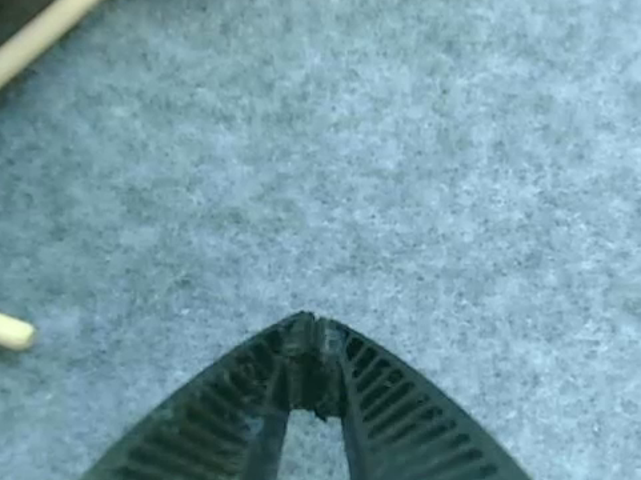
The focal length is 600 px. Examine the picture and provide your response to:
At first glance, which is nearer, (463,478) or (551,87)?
(463,478)

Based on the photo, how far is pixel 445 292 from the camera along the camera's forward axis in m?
0.138

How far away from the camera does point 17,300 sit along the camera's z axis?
0.134m

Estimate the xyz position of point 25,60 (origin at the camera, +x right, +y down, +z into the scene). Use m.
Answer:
(-0.064, -0.039, 0.134)

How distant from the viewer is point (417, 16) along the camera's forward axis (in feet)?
0.469

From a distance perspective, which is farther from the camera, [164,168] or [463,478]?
[164,168]

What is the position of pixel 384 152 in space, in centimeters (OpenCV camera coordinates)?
(1.5, -2.1, 14.0)

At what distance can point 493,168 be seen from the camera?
0.141 meters

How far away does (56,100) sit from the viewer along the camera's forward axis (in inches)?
5.42

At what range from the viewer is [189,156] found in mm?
138

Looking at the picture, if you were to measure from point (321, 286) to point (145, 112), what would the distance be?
0.184ft

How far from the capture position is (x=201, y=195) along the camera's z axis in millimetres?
137

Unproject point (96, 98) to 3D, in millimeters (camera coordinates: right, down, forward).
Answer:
(-50, -32, 138)

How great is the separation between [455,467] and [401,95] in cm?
8.7

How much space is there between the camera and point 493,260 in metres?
0.139

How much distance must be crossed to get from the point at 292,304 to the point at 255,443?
0.158ft

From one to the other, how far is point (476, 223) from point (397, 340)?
3.3 cm

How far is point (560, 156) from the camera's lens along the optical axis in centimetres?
14.1

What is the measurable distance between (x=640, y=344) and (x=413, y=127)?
0.242 feet

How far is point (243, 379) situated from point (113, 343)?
0.141 feet
